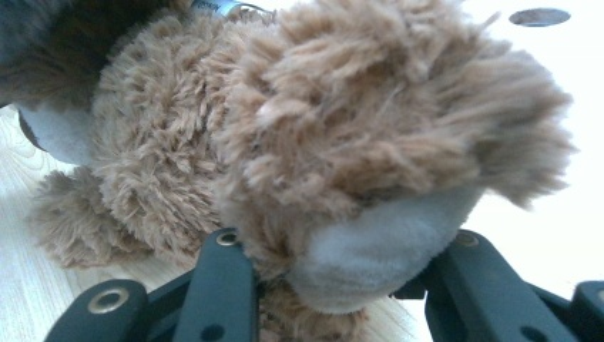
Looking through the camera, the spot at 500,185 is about 0.062 m away.
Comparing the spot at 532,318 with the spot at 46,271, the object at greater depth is the spot at 46,271.
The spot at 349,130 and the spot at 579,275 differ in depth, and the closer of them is the spot at 349,130.
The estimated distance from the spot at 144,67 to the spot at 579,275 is 0.199 m.
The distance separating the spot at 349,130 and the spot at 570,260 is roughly 0.143 m.
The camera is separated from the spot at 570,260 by 0.138 m.
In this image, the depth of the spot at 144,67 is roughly 0.118 m.
